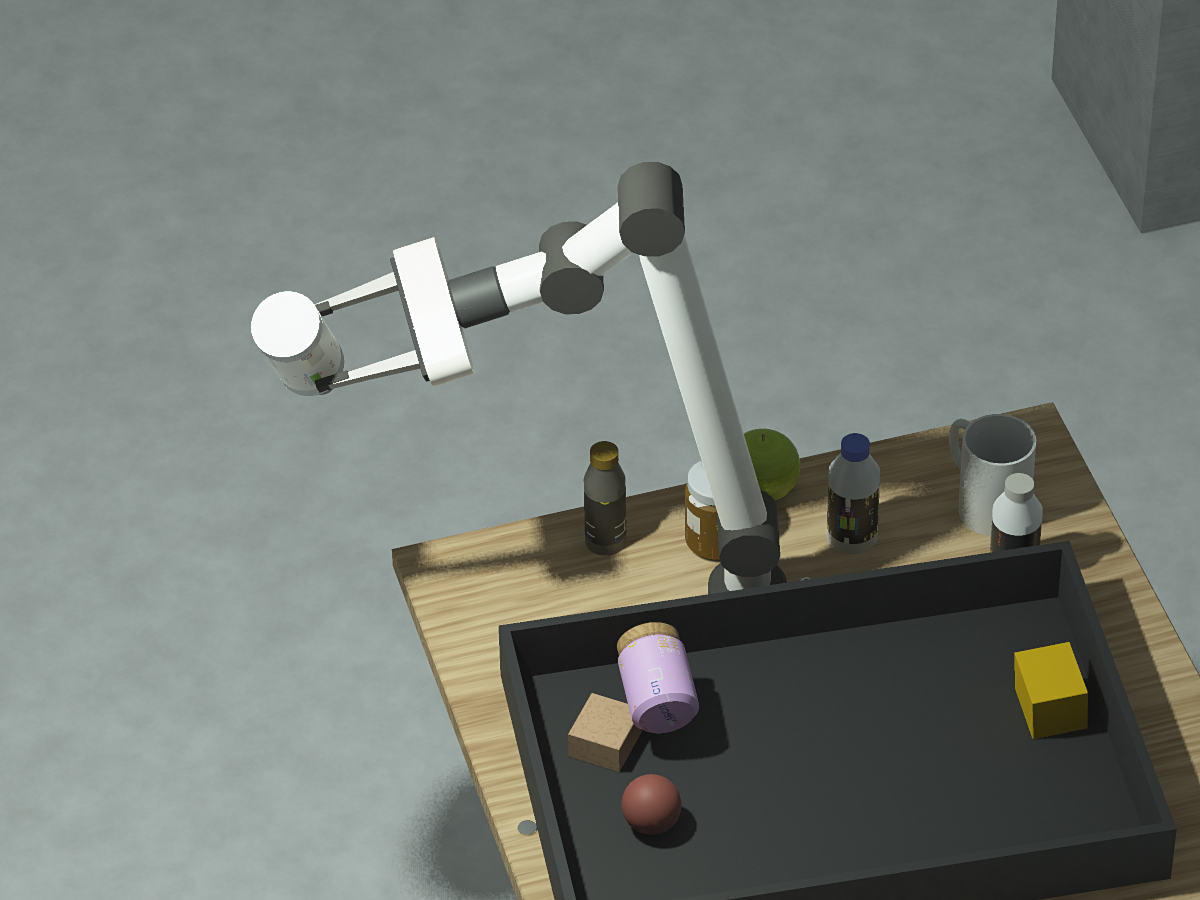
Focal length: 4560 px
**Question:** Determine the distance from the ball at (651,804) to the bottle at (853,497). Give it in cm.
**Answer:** 45 centimeters

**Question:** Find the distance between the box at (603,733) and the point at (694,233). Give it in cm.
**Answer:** 176 centimeters

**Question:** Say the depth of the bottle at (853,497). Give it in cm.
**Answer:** 476 centimeters

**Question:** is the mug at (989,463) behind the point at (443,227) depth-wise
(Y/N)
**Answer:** N

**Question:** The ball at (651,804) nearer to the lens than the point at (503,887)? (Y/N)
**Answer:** Y

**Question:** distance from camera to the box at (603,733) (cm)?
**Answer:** 459 centimeters

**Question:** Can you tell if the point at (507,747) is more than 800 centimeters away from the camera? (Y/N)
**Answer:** N

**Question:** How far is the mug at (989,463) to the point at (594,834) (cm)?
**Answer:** 59 centimeters

